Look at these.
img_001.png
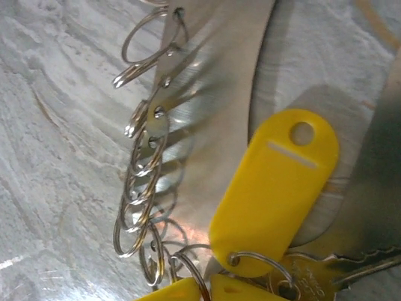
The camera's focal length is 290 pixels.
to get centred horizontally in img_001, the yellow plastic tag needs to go left.
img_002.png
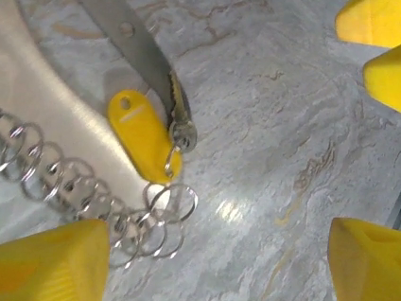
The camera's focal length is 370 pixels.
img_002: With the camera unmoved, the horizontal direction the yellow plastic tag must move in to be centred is right.
